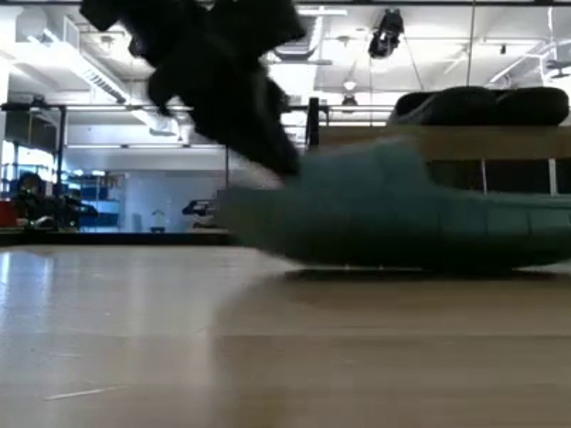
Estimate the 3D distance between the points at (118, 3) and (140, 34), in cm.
3.0
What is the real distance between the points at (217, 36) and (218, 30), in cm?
0.5
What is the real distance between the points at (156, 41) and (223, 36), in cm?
10.1
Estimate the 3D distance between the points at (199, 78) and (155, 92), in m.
0.027
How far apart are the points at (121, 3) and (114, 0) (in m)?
0.008
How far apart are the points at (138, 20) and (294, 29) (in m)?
0.117
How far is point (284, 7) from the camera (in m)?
0.325
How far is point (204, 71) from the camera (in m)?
0.264
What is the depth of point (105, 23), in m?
0.377
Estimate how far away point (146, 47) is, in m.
0.353
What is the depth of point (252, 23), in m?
0.329
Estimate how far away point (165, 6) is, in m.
0.338
